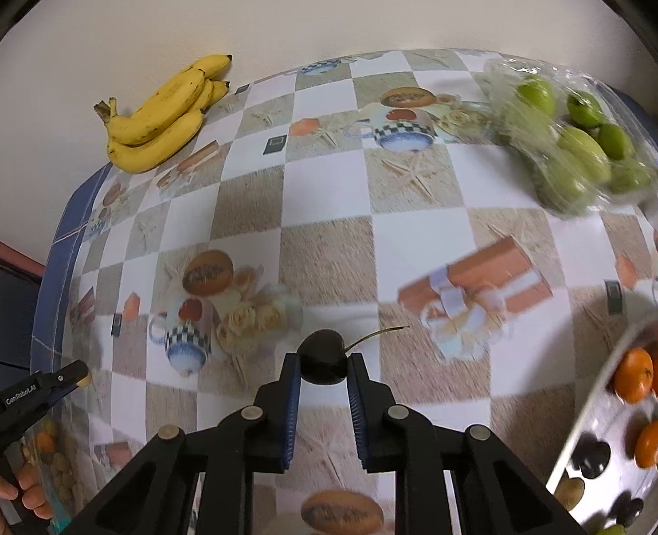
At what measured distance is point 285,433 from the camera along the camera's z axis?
0.225 ft

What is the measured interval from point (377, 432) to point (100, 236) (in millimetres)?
418

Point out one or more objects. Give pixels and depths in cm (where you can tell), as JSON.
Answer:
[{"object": "metal tray", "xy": [588, 424]}, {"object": "dark cherry", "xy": [323, 357], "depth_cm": 12.1}]

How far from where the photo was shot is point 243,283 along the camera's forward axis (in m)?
0.19

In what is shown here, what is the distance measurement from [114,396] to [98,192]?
14.68 inches

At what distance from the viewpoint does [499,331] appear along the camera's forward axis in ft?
0.44

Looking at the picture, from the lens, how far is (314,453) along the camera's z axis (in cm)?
13.6

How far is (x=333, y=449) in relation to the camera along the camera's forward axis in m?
0.14

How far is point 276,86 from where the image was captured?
28.1cm

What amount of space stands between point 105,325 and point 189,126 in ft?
0.83

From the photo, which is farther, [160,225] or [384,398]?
[160,225]

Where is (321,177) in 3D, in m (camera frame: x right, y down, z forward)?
(-0.005, -0.070, 0.204)

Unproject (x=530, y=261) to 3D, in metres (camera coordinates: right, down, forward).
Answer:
(0.132, -0.007, 0.143)

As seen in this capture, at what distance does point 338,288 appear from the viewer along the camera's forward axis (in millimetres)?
170

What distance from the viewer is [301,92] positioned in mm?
259

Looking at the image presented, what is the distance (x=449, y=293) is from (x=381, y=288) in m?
0.04

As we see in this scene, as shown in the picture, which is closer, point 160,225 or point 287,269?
point 287,269

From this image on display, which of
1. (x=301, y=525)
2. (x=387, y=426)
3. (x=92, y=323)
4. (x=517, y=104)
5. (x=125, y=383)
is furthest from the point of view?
(x=92, y=323)
